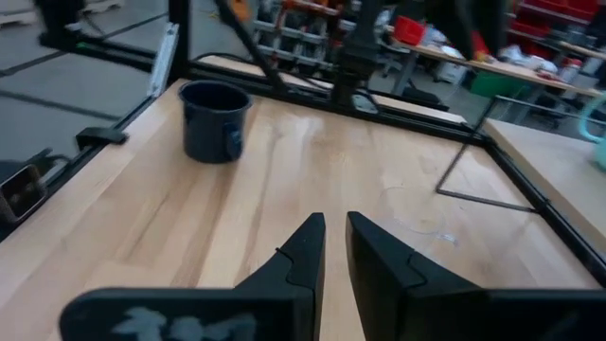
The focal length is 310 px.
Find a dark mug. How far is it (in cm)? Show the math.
Pixel: (218, 102)
Endpoints: (215, 80), (215, 163)
Span in pixels = 163 - 80 = 83 px
Actual span: about 12.6 cm
Distance = focal length * actual span / span in pixels = 310 * 12.6 / 83 = 47.1 cm
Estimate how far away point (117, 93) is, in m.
2.118
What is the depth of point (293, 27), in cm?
206.1
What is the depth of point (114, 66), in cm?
244.3
